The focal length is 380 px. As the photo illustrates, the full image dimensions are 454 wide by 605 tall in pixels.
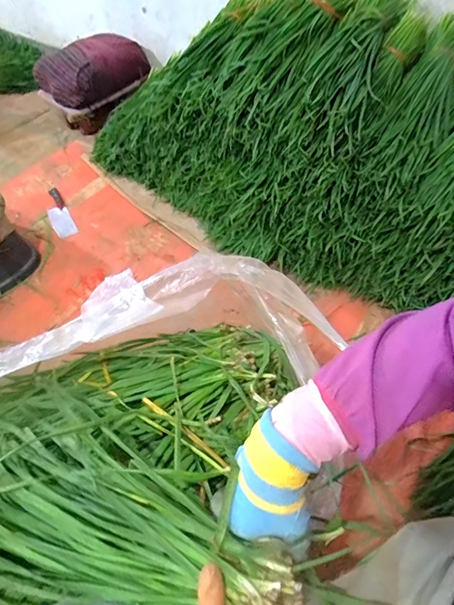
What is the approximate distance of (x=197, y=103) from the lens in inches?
40.81

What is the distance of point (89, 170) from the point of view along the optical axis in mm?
1452

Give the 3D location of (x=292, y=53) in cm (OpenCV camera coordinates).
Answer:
(15.8, -60.3, 90.9)

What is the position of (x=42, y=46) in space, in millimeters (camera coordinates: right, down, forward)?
(-942, -1314, 1922)

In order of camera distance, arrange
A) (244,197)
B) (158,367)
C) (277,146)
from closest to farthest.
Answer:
(158,367), (277,146), (244,197)

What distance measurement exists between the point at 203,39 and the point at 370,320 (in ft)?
3.040

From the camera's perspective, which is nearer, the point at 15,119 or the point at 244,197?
the point at 244,197

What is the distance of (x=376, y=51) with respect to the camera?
854 mm

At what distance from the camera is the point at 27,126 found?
5.741ft

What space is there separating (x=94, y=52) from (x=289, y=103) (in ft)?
3.111

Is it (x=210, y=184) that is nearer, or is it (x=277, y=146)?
(x=277, y=146)

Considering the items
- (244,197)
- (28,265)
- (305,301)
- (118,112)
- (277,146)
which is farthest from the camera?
(118,112)

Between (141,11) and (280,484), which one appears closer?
(280,484)

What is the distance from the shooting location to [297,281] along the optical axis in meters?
1.075

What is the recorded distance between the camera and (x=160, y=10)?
138.7cm

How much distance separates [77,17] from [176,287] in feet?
5.840

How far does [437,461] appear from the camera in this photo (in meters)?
0.730

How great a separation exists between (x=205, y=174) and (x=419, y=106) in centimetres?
58.1

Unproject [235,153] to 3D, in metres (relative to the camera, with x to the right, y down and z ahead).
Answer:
(0.023, -0.410, 1.029)

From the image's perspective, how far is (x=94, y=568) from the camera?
36.3cm

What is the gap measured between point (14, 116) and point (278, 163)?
4.889ft

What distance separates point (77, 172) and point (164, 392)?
3.985ft

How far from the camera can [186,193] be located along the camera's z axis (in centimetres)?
122.9
